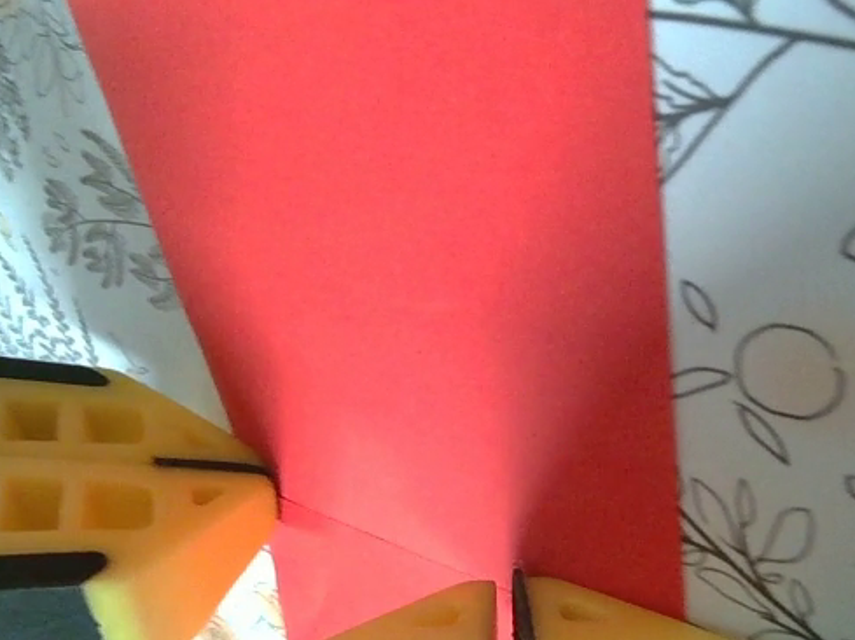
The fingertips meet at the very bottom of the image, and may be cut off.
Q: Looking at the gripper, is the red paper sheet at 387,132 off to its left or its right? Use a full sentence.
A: Relative to the end effector, the red paper sheet at 387,132 falls on the left.
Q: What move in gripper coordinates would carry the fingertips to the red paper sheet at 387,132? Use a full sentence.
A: The TCP reaches the red paper sheet at 387,132 after a tool-frame translation of 1.4 cm to the left, 6.1 cm up and 1.2 cm forward.
